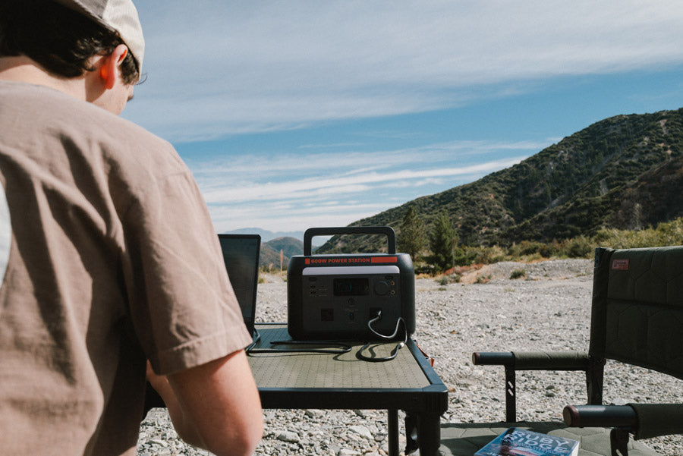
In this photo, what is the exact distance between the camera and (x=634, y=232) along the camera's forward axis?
23422mm

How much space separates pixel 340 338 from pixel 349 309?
0.39 feet

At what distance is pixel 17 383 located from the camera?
22.4 inches

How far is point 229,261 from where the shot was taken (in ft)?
5.57

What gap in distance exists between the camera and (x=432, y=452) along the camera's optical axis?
119 cm

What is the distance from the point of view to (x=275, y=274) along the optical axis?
20422mm

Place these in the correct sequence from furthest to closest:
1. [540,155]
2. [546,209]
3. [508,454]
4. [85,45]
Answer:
[540,155], [546,209], [508,454], [85,45]

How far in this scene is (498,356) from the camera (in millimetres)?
1987

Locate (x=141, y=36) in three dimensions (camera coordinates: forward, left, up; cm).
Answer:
(85, 36, 34)

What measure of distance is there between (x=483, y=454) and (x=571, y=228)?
38590mm

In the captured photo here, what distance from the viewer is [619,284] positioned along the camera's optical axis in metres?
2.23

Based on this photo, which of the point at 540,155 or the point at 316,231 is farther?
the point at 540,155

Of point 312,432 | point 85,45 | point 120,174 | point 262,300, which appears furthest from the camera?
point 262,300

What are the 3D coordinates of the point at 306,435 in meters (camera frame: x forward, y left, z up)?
(3.17, 0.23, -1.39)

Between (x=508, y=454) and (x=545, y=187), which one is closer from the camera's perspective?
(x=508, y=454)

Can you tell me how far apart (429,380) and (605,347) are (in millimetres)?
1397

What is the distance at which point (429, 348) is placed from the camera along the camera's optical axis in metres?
5.84

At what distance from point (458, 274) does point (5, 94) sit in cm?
2178

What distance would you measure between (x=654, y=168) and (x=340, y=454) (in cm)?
4415

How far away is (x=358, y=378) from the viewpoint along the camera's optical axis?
130 centimetres

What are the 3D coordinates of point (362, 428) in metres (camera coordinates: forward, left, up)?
(3.28, -0.14, -1.38)

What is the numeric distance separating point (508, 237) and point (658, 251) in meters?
41.5

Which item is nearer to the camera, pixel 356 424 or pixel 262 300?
pixel 356 424
